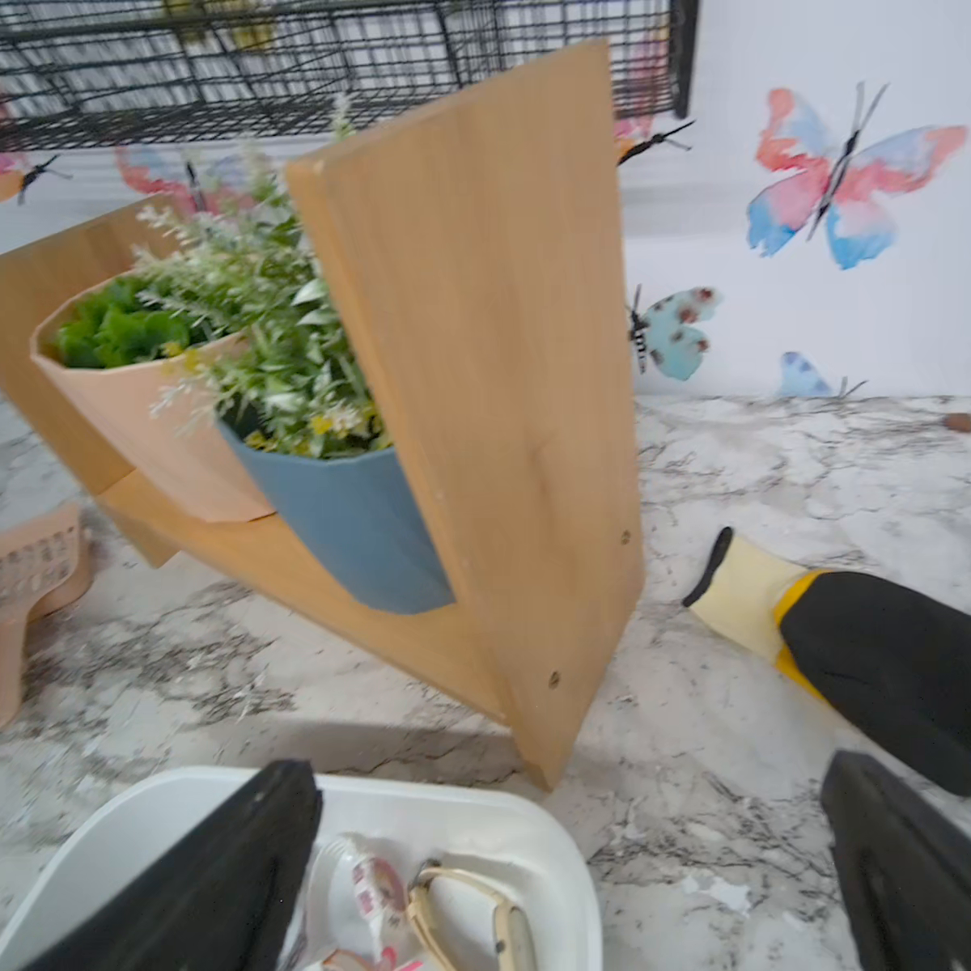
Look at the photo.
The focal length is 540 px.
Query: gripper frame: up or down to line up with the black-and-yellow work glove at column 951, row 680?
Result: Down
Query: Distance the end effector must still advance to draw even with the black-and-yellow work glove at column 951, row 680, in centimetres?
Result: 16.7 centimetres
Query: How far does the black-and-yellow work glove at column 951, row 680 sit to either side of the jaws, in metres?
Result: Right 0.223 metres
